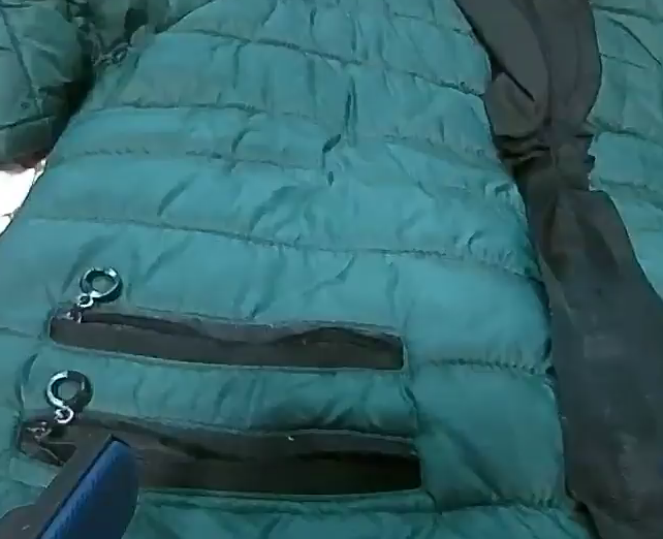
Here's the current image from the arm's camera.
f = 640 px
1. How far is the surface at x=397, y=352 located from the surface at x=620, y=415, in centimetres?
7.5 centimetres
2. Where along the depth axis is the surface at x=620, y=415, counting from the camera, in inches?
7.2 inches or so.
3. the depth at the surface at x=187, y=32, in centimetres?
That's 31.0 centimetres.
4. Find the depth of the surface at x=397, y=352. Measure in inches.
7.6 inches.
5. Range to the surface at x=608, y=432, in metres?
It's 0.169 metres away.
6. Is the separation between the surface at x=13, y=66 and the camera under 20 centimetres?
No
